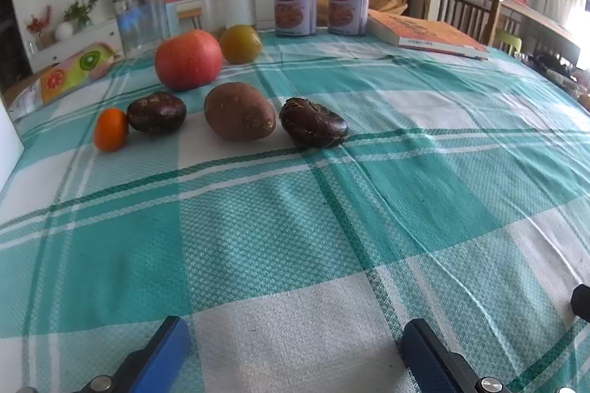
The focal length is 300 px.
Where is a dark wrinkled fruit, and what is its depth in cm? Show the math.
Position in the image: (313, 121)
Edges: (279, 110), (344, 140)
Apparent span = √((344 − 279)² + (140 − 110)²) = 72 px
True span ≈ 4.4 cm
Distance = focal length × true span ÷ apparent span = 300 × 4.4 ÷ 72 = 18.3 cm
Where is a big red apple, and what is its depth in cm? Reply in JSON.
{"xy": [188, 58], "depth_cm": 22.5}
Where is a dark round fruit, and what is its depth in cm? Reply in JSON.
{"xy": [157, 112], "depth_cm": 18.6}
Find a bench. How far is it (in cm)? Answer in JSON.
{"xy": [297, 259], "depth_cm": 13.6}
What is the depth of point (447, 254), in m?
0.138
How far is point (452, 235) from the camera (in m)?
0.146
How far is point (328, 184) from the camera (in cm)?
16.6
